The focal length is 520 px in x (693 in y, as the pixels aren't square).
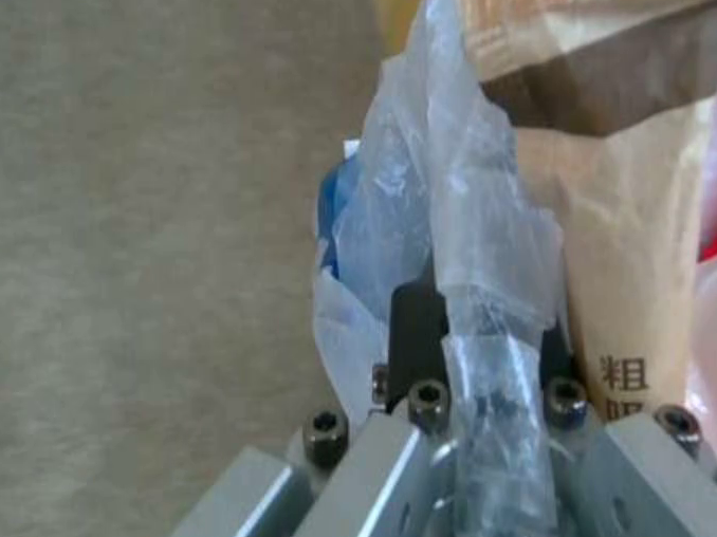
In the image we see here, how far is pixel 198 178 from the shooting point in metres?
0.455

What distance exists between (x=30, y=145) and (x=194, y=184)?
12.6cm

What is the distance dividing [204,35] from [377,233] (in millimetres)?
413

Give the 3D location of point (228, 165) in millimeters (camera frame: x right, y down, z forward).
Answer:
(-111, -67, 465)

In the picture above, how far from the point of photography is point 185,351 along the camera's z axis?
1.340 ft

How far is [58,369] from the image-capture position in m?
0.390

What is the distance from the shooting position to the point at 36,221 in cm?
42.1

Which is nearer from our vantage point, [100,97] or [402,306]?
[402,306]

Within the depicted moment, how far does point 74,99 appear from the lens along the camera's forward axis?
462 mm

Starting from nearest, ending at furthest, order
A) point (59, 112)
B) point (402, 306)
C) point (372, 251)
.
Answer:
point (402, 306), point (372, 251), point (59, 112)

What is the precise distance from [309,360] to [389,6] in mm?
311

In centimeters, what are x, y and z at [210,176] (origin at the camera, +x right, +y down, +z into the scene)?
(-12.5, -5.9, 45.9)

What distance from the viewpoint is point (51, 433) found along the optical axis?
376 mm

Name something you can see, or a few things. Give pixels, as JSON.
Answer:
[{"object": "tan paper packet", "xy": [629, 241]}]

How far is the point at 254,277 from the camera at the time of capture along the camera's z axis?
1.436 ft

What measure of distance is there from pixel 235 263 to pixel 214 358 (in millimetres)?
62

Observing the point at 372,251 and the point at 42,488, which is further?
the point at 42,488

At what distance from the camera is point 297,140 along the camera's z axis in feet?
1.599
